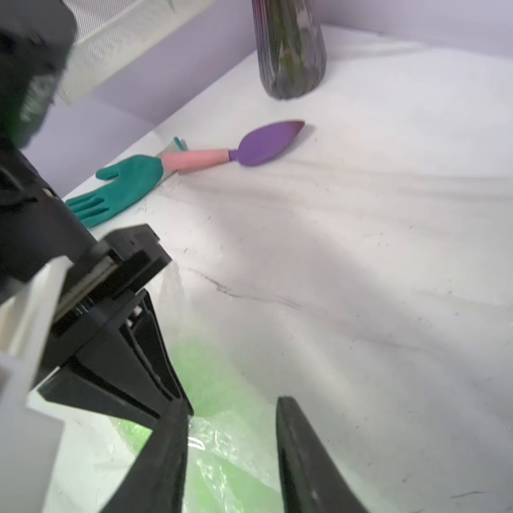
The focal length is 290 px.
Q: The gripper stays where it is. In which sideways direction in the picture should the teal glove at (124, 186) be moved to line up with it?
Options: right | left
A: right
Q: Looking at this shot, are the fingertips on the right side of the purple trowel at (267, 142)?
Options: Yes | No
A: No
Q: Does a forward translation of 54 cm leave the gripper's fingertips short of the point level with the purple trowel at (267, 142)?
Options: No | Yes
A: No
